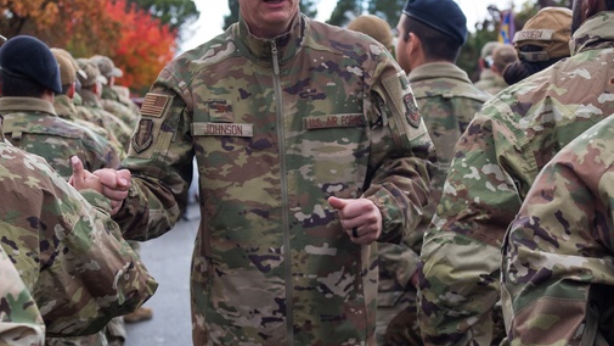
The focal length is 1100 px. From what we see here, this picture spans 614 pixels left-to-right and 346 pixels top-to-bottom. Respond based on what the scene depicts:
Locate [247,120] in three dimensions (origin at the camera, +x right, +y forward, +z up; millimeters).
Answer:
(-230, 4236, 204)

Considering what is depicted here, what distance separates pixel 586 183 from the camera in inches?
102

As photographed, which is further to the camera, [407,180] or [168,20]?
[168,20]

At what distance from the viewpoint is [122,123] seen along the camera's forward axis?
13842 millimetres

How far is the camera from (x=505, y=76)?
5.65 m

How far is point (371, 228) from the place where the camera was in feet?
13.0

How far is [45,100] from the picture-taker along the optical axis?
5.84 metres

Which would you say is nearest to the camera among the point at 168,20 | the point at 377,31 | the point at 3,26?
the point at 377,31

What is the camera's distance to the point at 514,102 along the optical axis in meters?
3.56

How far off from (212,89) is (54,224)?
1222 mm

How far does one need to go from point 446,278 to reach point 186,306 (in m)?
8.24

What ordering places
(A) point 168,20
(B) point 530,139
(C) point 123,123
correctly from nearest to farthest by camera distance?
(B) point 530,139 < (C) point 123,123 < (A) point 168,20

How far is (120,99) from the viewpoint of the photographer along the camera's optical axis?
57.0ft

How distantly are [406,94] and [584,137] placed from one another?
5.54 ft

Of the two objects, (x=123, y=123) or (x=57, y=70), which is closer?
(x=57, y=70)

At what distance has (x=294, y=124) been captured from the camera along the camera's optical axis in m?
4.22

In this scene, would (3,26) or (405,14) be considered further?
(3,26)

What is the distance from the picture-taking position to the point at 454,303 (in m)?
3.51

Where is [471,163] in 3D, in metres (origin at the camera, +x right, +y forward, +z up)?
(0.53, 3.56, 0.03)

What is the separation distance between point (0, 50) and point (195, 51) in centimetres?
165

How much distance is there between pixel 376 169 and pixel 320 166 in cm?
29

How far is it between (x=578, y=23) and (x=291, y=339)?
1.53 metres

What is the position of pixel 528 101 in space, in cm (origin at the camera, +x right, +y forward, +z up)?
(70, 354, 23)
